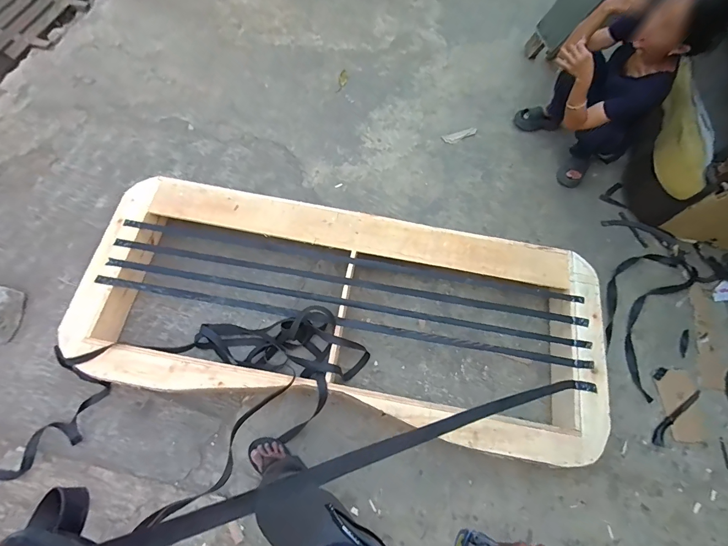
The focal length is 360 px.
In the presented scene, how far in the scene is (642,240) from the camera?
157.2 cm

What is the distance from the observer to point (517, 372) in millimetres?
1340

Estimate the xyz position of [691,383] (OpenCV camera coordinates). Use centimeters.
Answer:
(123.3, 41.8, 134.3)

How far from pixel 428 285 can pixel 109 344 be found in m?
1.151

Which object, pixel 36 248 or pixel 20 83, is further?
pixel 20 83

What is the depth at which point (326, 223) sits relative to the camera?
1373 mm

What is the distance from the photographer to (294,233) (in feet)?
4.487

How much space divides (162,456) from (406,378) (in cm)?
86.7

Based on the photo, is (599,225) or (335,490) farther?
(599,225)

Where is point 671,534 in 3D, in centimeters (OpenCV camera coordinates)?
(98.4, 83.7, 114.3)

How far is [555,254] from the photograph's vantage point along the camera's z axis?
4.476 ft

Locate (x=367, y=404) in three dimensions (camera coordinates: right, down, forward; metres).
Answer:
(0.010, 0.426, 1.157)

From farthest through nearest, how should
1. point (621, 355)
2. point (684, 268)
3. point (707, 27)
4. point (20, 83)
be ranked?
point (20, 83), point (684, 268), point (621, 355), point (707, 27)

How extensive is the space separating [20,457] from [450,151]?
204.2cm

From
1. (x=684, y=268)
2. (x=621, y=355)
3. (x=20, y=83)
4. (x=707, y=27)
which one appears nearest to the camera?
(x=707, y=27)

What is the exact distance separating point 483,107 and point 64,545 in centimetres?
207.5

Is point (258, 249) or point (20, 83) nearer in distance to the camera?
point (258, 249)

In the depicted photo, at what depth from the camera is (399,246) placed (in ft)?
4.465

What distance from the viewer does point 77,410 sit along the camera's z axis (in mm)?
1223

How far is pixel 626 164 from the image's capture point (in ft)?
5.503

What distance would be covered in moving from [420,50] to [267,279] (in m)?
1.514

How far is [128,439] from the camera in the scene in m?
1.206

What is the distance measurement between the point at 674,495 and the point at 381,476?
0.982 m
